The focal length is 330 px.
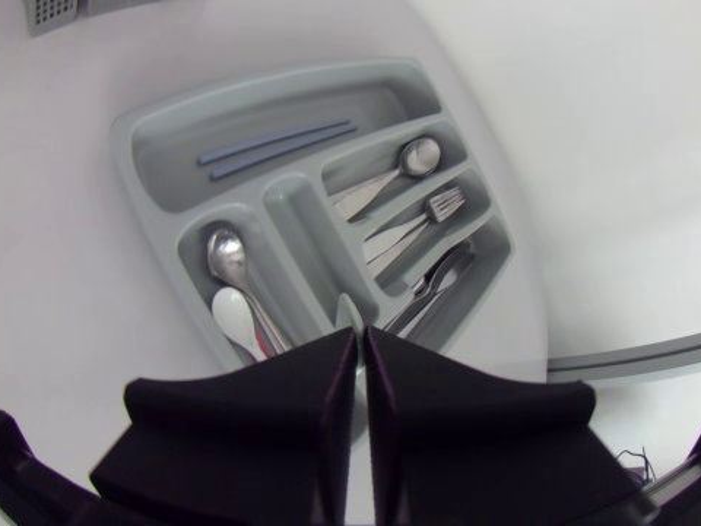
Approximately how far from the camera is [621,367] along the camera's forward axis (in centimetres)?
42.7

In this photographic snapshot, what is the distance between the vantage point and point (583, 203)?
561 mm

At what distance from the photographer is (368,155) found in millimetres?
331

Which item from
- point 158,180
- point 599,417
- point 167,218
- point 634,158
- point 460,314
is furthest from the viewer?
point 599,417

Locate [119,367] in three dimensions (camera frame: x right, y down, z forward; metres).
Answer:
(-0.150, 0.069, 0.170)

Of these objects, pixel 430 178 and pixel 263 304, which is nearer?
pixel 263 304

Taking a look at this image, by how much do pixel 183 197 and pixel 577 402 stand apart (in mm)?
247

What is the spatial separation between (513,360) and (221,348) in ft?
1.440

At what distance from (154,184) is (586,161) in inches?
27.42

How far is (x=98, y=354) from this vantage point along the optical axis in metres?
0.163

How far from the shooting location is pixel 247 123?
0.854 ft

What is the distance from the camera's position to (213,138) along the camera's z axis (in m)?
0.239

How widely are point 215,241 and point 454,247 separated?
285mm

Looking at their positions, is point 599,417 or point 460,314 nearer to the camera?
point 460,314

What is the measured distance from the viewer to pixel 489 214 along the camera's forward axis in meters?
0.374

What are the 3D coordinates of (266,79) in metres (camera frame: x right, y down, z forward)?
(-0.068, -0.143, 0.227)

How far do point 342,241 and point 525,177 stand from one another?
0.559 meters

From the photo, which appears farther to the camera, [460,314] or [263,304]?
[460,314]

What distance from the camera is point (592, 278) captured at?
2.051 ft

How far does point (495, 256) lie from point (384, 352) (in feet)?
1.204

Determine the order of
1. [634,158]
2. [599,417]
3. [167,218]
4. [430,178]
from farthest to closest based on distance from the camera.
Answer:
[599,417] > [634,158] > [430,178] > [167,218]

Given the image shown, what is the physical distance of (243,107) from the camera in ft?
0.803

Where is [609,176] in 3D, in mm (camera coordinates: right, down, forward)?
(511, -166, 492)
